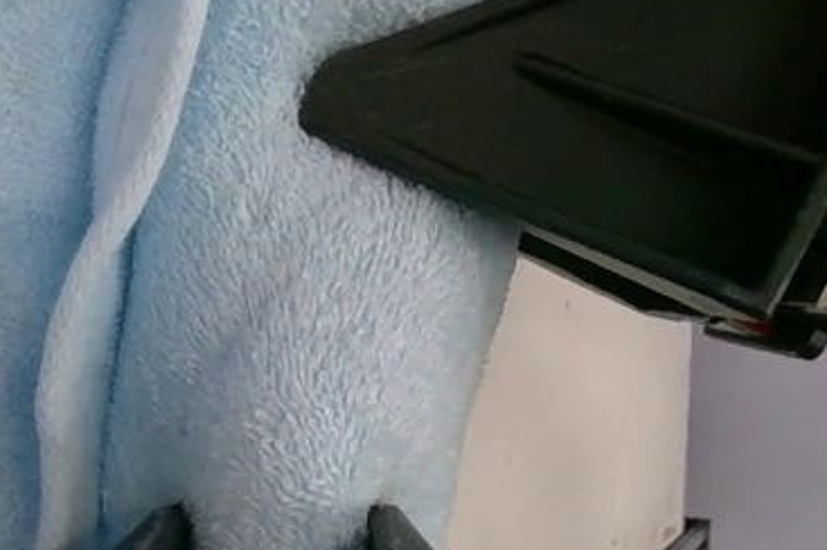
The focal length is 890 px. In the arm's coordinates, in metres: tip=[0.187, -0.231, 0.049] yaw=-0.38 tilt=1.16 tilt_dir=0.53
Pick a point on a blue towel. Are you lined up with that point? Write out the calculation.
Blue towel: at (91, 298)
Where the gripper would land if lowered vertically: (255, 529)
Error right in the picture ≈ -0.017 m
Error up in the picture ≈ 0.037 m
Picture right, in the arm's axes = (cos(yaw), sin(yaw)) = (cos(-0.38), sin(-0.38)) = (0.929, -0.371)
Picture up, in the arm's axes = (-sin(yaw), cos(yaw)) = (0.371, 0.929)
Move = error right × picture right + error up × picture up = -0.017 × (0.929, -0.371) + 0.037 × (0.371, 0.929) = (-0.002, 0.041) m
New position = tip + move = (0.187, -0.231) + (-0.002, 0.041) = (0.185, -0.190) m
Length of the move = √((-0.002)² + 0.041²) = 0.041 m
Lined up (within 0.02 m)? 0.041 ≥ 0.02, so no
